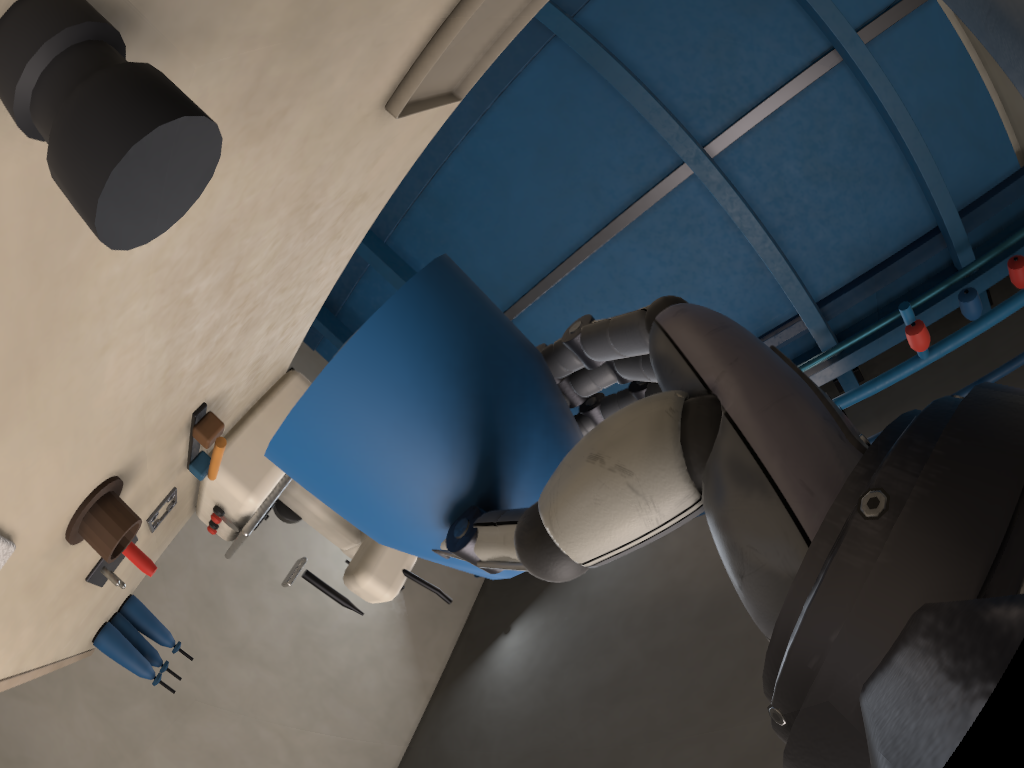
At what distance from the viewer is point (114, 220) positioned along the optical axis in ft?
0.345

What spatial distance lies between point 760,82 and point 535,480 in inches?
93.79

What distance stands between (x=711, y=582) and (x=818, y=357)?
4.307 feet

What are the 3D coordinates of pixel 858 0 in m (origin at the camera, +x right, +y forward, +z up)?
(1.564, 1.178, 1.731)

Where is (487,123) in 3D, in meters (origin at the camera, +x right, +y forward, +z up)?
(-0.132, 2.250, 1.399)

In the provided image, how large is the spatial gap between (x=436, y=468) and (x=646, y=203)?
2.412 metres

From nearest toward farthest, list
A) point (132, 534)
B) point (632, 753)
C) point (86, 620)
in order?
point (132, 534) < point (86, 620) < point (632, 753)

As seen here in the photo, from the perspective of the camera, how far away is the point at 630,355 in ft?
0.443

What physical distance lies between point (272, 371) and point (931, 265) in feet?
10.142

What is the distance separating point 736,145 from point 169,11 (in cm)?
236.2

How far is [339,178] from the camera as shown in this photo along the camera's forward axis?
1.952ft

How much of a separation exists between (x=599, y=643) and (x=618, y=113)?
116.32 inches

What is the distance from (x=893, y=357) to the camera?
83.86 inches

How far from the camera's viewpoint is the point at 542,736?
220.8 cm

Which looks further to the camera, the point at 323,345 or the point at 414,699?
the point at 323,345

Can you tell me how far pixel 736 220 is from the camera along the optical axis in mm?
1935

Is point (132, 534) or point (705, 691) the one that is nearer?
point (132, 534)

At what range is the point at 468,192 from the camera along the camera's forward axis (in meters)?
2.554

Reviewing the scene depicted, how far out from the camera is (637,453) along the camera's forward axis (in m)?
0.078

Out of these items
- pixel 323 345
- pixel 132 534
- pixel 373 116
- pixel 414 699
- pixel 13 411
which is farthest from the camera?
pixel 323 345

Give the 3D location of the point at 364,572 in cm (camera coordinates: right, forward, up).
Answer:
(-49.1, 142.1, -62.7)

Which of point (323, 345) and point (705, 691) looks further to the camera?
point (323, 345)

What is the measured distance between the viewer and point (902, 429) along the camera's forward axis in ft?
0.153
